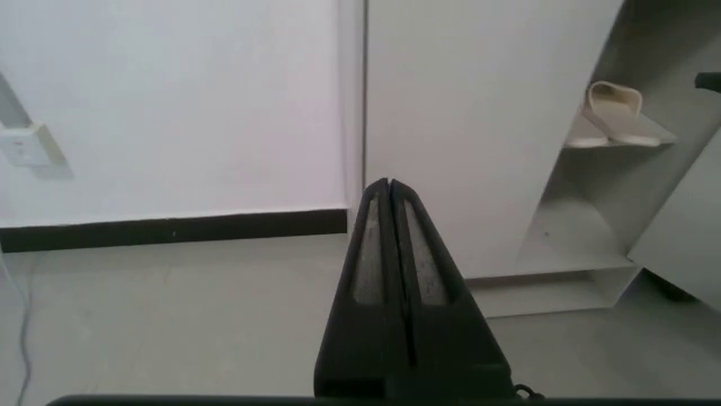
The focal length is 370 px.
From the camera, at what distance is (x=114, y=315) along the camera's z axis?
642mm

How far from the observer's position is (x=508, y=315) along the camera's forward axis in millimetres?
647

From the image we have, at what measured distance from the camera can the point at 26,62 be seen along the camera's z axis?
533mm

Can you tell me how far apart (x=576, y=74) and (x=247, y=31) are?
433 mm

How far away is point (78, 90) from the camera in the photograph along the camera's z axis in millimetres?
562

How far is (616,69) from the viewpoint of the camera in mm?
597

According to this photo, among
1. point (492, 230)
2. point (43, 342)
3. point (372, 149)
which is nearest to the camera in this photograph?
point (372, 149)

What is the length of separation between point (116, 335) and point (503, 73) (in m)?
0.699

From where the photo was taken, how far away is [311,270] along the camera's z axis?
702mm

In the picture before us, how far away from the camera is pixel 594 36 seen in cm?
33.5

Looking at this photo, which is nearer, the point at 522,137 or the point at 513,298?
the point at 522,137

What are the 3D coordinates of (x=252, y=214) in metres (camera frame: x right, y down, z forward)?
(-0.202, 0.018, 0.717)

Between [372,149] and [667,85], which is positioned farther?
[667,85]

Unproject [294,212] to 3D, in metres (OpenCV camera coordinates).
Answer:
(-0.122, 0.013, 0.723)

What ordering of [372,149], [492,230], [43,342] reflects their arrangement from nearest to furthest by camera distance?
[372,149] → [492,230] → [43,342]

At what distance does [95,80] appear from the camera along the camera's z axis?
21.85 inches

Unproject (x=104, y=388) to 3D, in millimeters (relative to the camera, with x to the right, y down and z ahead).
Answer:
(-381, 277, 550)

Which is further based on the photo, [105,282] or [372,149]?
[105,282]

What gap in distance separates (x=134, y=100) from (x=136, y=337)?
0.390 meters

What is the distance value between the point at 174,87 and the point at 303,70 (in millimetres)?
204

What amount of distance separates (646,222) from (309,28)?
0.585 meters

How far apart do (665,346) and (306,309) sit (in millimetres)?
621

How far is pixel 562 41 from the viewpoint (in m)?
0.334
